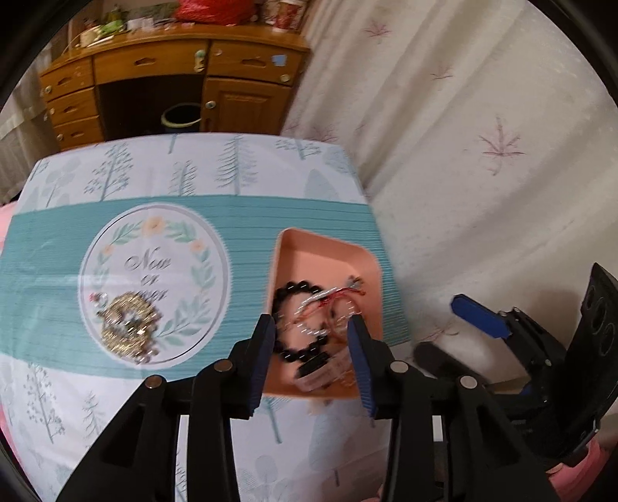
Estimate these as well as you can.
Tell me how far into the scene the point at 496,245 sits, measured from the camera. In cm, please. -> 21.3 centimeters
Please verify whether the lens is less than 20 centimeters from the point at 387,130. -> no
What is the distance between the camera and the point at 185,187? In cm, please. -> 29.0 centimeters
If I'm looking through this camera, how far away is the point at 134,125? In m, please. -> 0.890 meters
